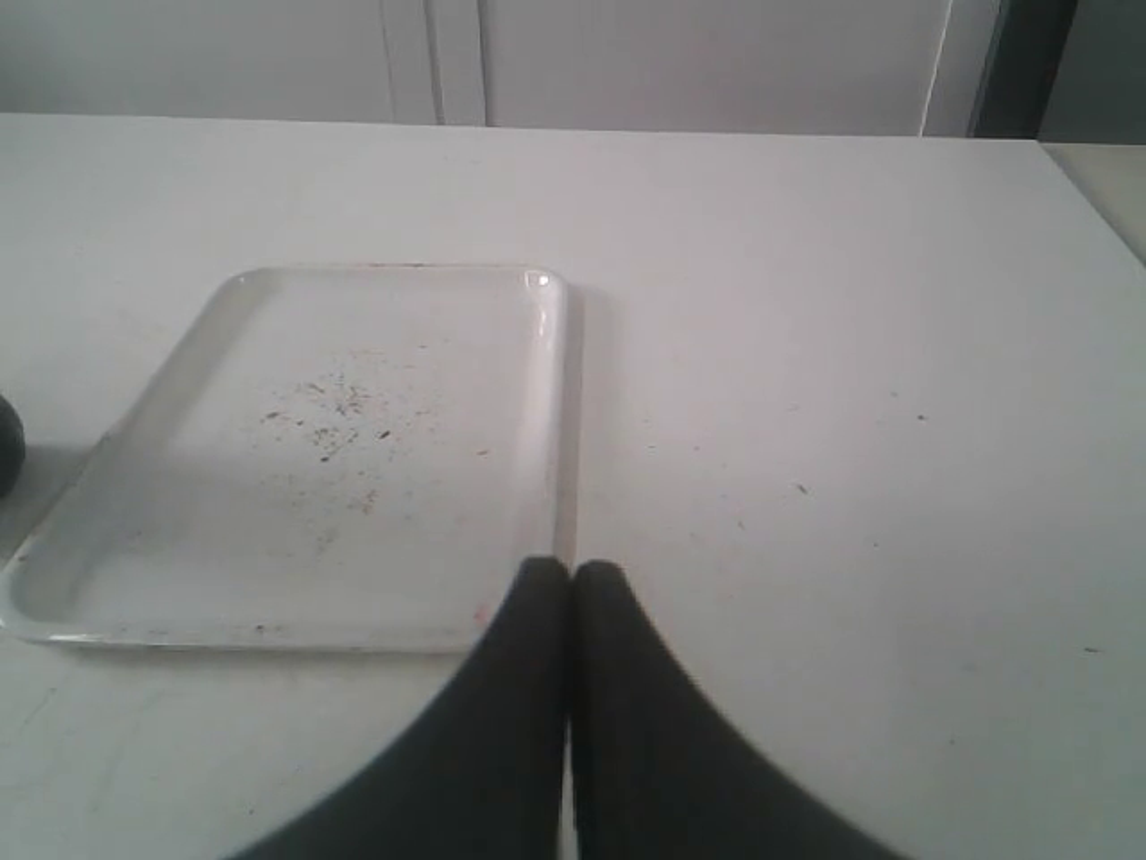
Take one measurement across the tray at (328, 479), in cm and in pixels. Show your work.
Physical size ≈ 19.7 cm
Edges: (92, 453), (556, 461)
Size in pixels = √((556 − 92)² + (461 − 453)²) = 464 px
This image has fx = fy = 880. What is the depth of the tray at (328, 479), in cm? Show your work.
Distance = focal length × physical size / size in pixels = 880 × 19.7 / 464 = 37.4 cm
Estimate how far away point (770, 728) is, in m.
0.28
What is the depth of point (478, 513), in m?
0.36
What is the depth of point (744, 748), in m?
0.08
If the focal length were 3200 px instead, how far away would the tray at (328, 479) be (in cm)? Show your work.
Distance = focal length × physical size / size in pixels = 3200 × 19.7 / 464 = 135.9 cm
